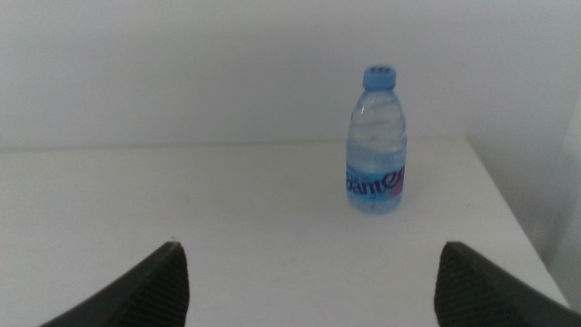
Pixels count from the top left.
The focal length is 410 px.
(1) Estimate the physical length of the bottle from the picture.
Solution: 16.2 centimeters.
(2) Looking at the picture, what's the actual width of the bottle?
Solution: 6.0 centimeters.
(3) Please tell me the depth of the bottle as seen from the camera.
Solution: 42.1 centimeters.
